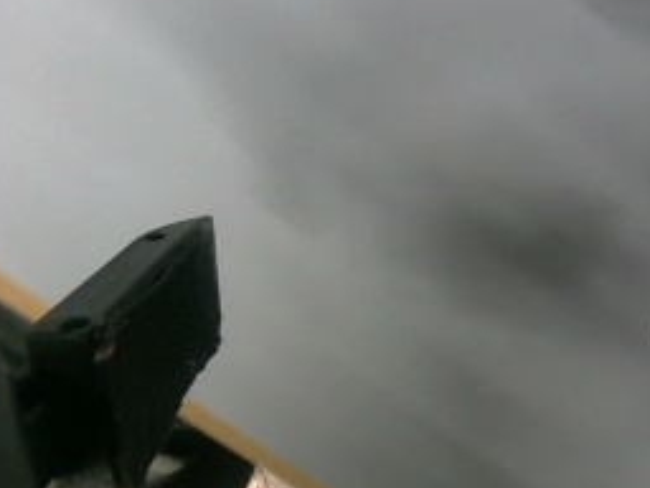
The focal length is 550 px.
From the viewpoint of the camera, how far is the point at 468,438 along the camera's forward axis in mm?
150

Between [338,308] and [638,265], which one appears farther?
[338,308]

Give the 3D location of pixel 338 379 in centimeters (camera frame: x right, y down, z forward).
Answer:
(0.4, 3.7, 15.2)

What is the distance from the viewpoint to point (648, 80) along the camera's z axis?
0.10m

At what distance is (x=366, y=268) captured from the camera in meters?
0.14

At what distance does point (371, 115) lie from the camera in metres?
0.12

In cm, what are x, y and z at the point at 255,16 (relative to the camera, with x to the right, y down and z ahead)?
(-1.4, -4.7, 11.5)

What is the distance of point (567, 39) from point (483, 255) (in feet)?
0.16

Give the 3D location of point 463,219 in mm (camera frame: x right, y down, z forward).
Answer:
(32, -5, 123)

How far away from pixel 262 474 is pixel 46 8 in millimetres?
138

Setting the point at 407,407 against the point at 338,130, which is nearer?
the point at 338,130

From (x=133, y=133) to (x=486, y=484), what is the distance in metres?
0.13

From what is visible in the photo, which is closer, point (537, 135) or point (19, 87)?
point (537, 135)

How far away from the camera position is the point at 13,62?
13.4 centimetres

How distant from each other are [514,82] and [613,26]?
21 millimetres

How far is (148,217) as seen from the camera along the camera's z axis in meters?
0.14

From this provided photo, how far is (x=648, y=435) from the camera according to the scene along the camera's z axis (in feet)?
0.45

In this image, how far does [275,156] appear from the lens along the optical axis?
5.03 inches

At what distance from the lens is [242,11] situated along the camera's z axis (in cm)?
11.6

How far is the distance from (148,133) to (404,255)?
0.219 ft

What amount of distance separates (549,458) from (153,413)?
118 mm
